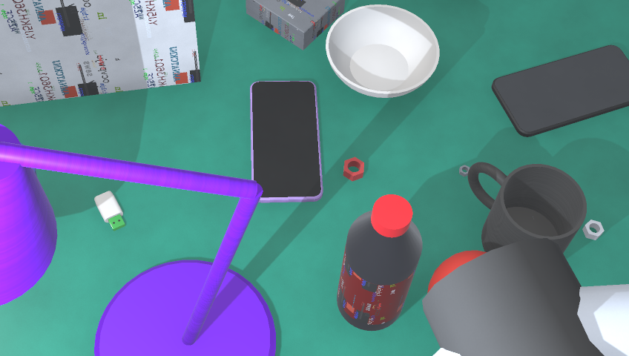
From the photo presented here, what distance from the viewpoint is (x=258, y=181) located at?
0.85 m

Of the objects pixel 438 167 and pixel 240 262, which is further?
pixel 438 167

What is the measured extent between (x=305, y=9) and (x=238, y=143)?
16.8 cm

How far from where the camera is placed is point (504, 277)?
0.42m

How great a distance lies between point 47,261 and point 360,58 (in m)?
0.47

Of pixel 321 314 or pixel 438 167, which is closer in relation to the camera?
pixel 321 314

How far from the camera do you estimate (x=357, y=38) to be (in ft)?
3.11

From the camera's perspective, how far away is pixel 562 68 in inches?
37.17

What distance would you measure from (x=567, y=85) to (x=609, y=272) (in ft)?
0.69

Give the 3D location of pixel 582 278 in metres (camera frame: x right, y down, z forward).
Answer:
(0.249, 0.093, 0.826)

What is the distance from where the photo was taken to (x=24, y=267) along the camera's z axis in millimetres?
536

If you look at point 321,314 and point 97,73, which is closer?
point 321,314

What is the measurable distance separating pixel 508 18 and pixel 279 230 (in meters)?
0.37

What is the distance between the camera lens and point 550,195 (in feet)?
2.71

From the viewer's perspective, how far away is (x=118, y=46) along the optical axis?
84.9 centimetres

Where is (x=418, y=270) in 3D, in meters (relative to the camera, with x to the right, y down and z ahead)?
(0.096, 0.085, 0.822)

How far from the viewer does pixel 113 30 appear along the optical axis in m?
0.83

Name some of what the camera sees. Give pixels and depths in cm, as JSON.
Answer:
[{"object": "bowl", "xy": [382, 50], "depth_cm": 95.0}, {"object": "mug", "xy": [529, 205], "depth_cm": 85.2}]
